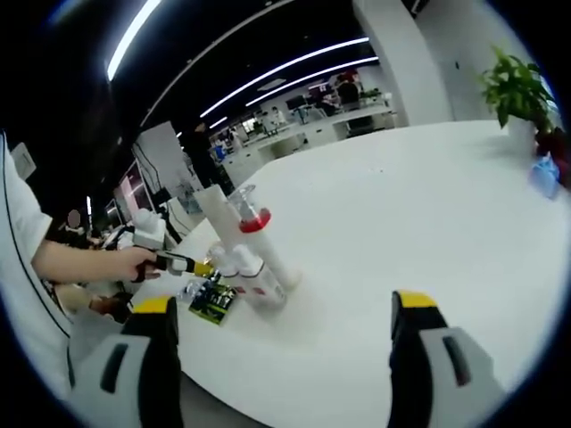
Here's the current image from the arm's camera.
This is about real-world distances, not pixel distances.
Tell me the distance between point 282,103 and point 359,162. approx. 515 cm
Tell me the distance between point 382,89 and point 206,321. approx. 593 cm
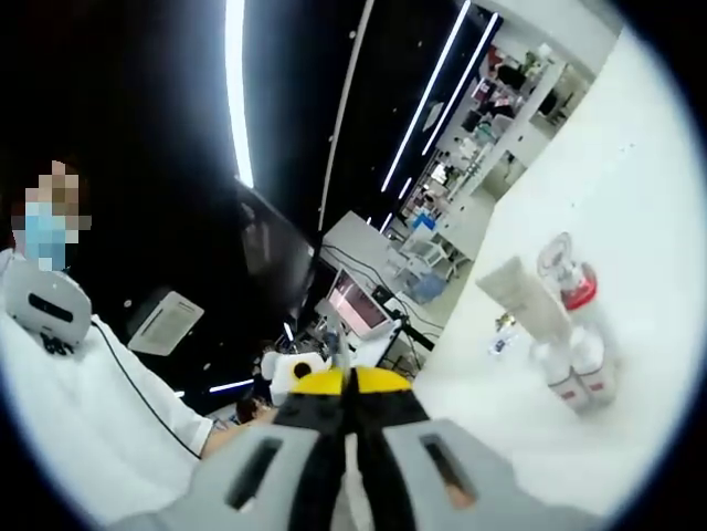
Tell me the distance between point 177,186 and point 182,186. approx. 6 cm
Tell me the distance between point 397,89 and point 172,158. approx. 356 cm
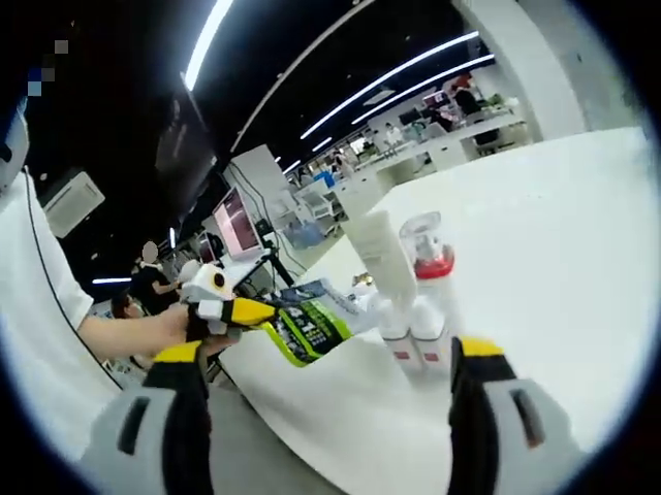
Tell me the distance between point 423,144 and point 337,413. approx. 319 cm
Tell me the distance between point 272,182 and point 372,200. approx. 253 cm
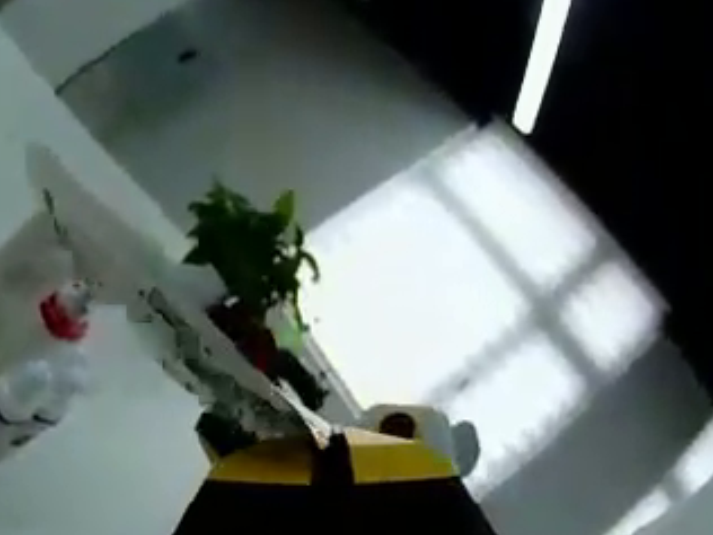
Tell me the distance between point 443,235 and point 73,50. approx. 251 cm
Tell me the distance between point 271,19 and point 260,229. approx. 262 cm
